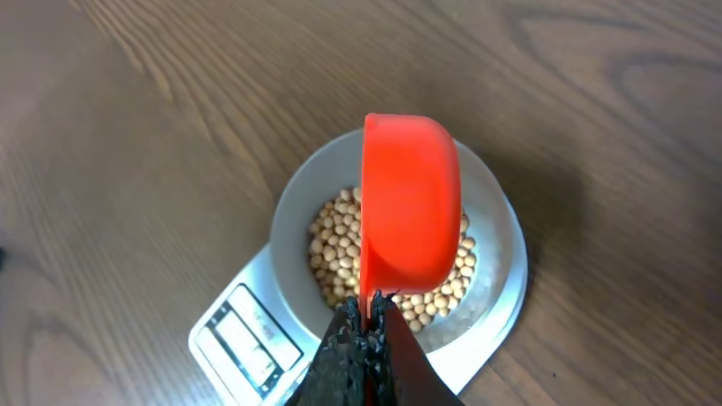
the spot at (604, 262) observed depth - 23.4 centimeters
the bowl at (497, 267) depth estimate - 17.9 centimeters
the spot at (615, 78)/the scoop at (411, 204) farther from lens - the spot at (615, 78)
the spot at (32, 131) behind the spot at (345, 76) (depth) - 6.6 centimeters
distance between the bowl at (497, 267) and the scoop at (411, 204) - 9.4 centimeters
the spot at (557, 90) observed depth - 27.8 centimeters
